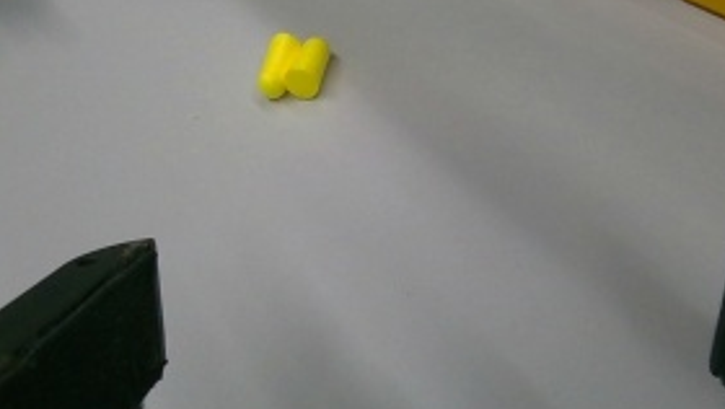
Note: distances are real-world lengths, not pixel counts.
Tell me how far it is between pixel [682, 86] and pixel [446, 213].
3.6 in

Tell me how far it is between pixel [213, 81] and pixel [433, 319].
5.1 in

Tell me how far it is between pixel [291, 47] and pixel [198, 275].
3.5 in

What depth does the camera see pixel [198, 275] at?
6.5 in

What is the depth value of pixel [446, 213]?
6.5 in

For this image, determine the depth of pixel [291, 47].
8.0 in

